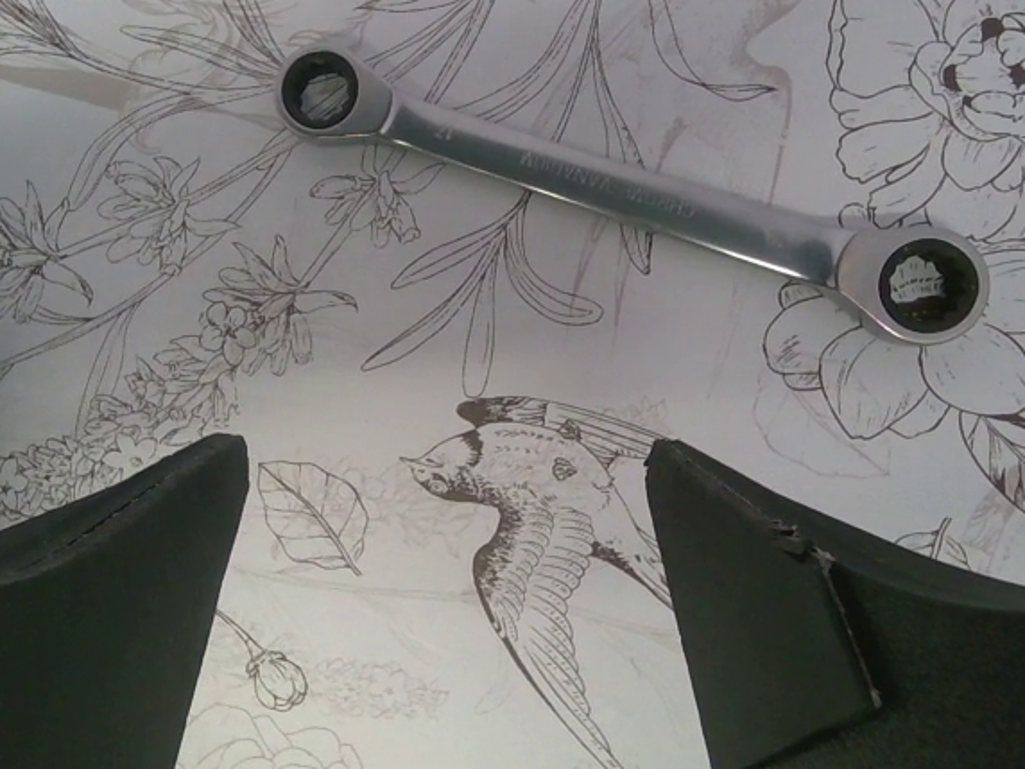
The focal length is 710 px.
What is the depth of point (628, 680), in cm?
23.0
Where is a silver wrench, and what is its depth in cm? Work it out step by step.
Position in the image: (914, 284)
Endpoints: (276, 91), (985, 304)
Apparent size = sqrt((985 - 276)^2 + (304 - 91)^2) = 740 px
True size: about 23.1 cm
Distance from the camera = focal length * true size / apparent size = 710 * 23.1 / 740 = 22.2 cm
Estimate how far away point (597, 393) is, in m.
0.231
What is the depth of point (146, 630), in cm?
10.2
